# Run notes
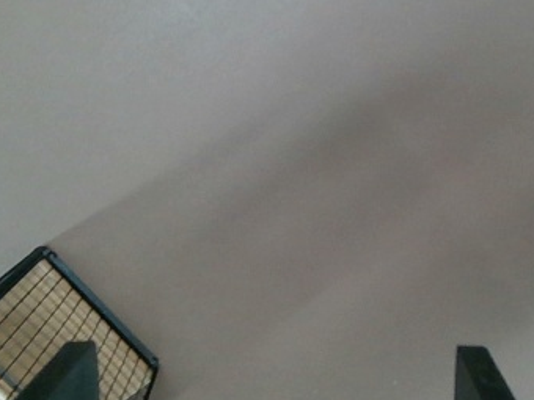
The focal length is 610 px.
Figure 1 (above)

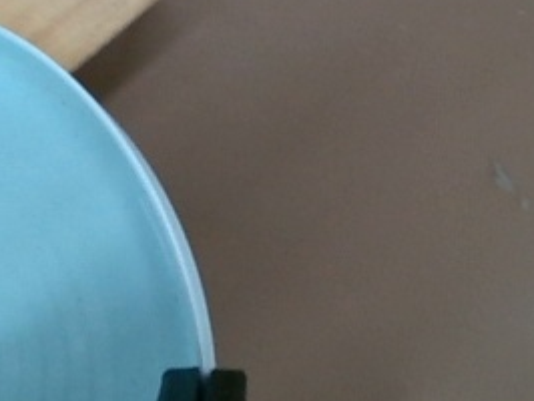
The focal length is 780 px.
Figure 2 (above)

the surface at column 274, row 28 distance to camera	442 mm
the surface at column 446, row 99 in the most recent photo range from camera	476 mm
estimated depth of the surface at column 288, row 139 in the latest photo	463 mm
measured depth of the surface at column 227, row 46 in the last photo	440 mm
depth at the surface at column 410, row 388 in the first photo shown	599 mm
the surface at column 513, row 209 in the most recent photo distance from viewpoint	508 mm
